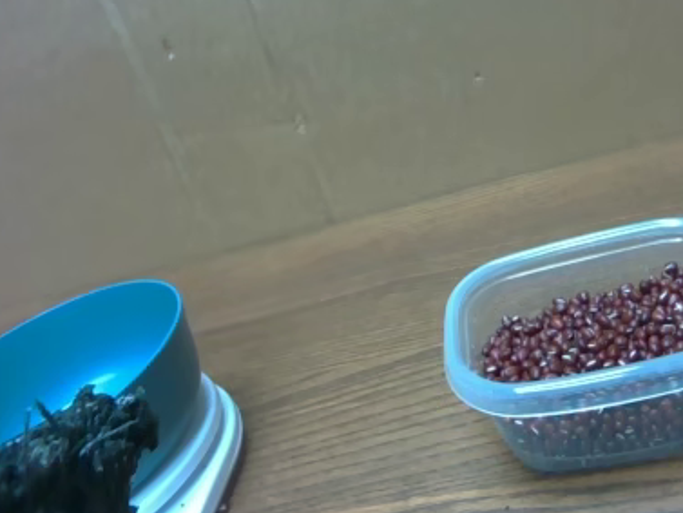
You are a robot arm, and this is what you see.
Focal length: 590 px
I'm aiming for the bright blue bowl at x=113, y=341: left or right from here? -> left
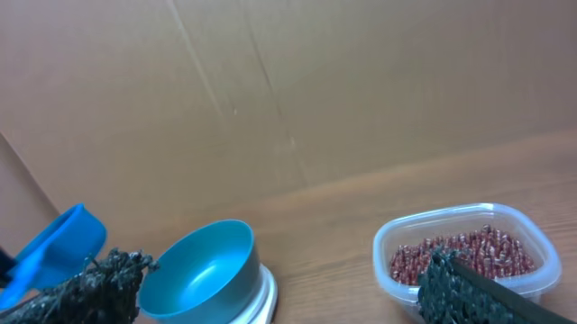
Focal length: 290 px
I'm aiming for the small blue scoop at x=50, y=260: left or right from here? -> left
